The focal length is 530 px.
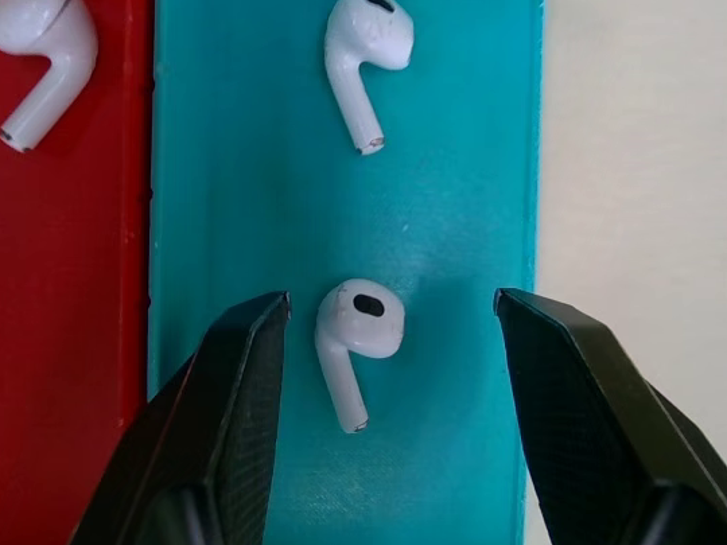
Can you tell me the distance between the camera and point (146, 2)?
0.103 metres

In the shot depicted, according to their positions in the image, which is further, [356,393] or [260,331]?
[356,393]

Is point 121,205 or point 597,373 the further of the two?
point 121,205

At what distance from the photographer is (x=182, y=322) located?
10.8 centimetres

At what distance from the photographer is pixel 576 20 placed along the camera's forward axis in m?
0.126

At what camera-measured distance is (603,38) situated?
127mm

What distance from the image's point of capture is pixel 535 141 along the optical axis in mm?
122

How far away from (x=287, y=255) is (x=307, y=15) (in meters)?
0.054

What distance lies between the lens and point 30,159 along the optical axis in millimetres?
110

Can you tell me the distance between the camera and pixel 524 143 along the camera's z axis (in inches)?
4.78

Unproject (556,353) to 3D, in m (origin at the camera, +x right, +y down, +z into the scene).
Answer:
(0.027, 0.011, 0.076)

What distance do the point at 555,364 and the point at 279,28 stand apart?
0.090m

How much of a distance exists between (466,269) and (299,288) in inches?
1.49

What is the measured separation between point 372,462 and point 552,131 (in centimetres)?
8.8

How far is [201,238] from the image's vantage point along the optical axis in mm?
117

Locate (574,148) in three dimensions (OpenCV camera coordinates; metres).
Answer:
(0.052, -0.030, 0.128)

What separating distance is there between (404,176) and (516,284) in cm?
3.5

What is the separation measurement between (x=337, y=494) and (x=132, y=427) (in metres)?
0.066

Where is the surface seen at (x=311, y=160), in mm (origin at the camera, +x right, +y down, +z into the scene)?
(-11, -25, 117)

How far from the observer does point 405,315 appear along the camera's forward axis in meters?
0.116

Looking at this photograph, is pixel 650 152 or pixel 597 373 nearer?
pixel 597 373
